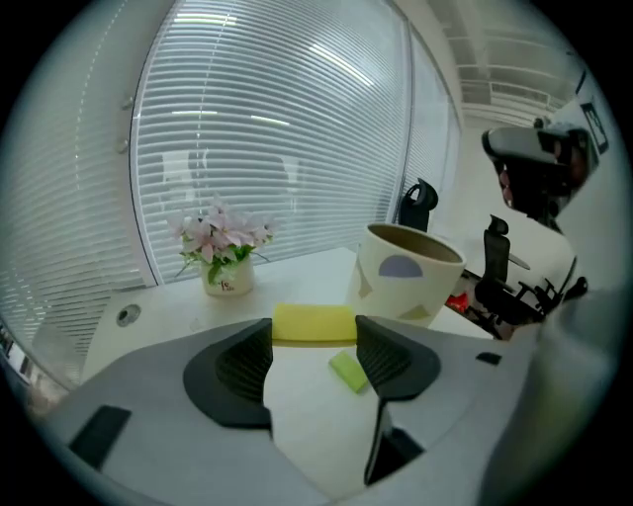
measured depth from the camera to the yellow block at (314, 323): 93 millimetres
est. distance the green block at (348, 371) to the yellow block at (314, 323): 166 millimetres
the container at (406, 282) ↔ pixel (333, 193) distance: 438 millimetres
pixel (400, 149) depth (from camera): 652 millimetres
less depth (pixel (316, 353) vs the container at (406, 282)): The container at (406, 282)
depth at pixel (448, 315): 309 millimetres
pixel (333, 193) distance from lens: 526 millimetres
